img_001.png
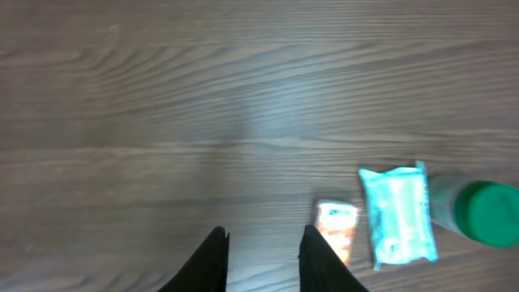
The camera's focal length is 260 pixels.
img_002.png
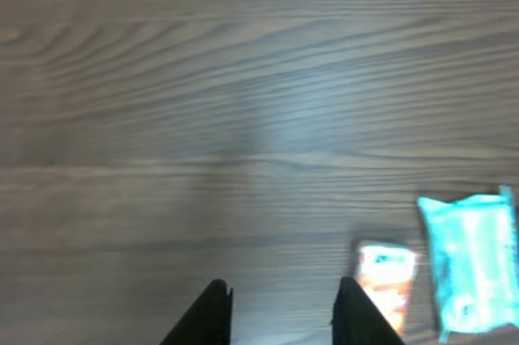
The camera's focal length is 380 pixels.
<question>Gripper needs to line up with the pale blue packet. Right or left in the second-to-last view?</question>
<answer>Right</answer>
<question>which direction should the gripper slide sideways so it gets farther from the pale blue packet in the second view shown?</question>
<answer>Left</answer>
